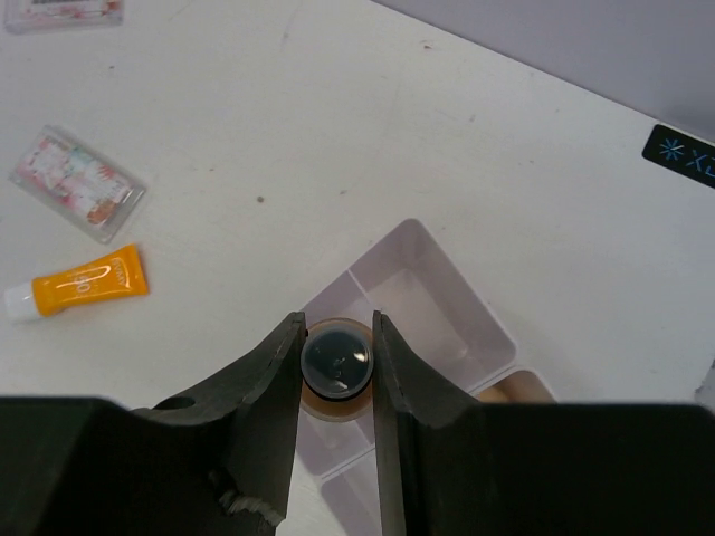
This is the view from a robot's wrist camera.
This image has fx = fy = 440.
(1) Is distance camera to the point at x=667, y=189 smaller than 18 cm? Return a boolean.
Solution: False
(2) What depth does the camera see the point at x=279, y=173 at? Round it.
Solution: 39 cm.
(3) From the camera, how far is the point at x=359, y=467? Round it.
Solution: 35 cm.
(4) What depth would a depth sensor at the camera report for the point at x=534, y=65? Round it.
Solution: 39 cm.
